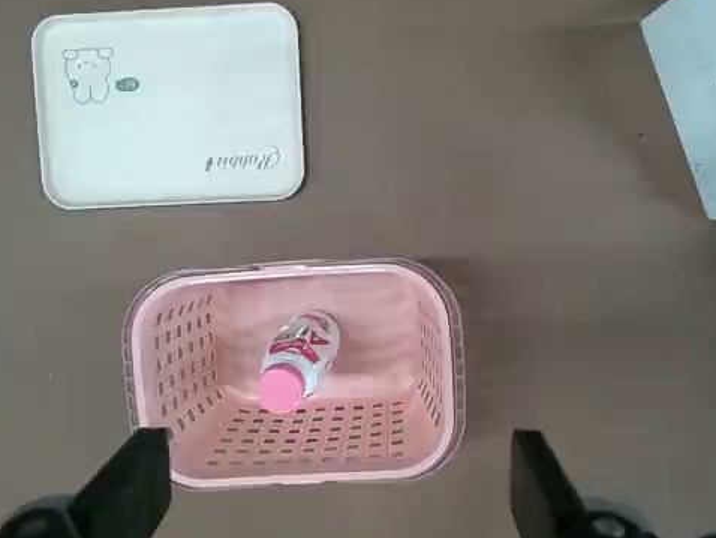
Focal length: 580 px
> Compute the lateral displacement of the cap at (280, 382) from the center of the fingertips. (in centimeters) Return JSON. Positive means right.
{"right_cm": -7.5}
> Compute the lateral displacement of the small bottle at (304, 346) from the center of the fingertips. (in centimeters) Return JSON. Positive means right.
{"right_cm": -6.2}
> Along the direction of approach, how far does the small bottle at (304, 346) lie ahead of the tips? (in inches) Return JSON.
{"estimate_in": 14.4}
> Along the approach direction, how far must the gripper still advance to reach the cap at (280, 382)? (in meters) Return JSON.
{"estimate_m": 0.310}
